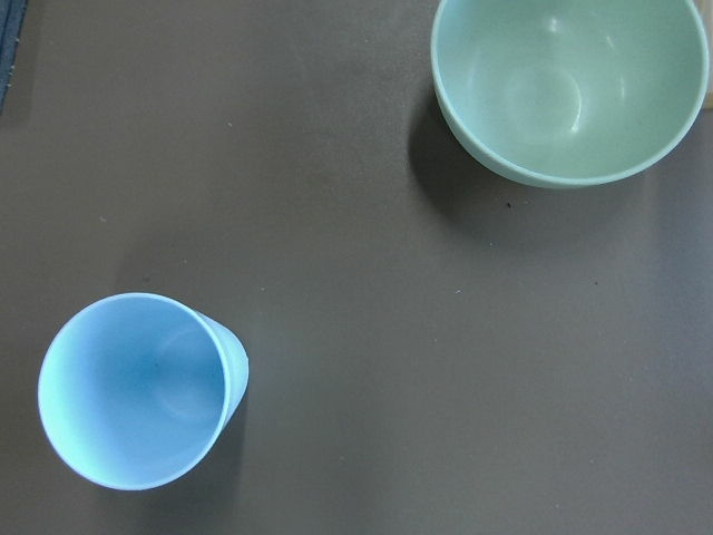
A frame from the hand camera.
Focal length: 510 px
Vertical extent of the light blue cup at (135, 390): 8.1 centimeters.
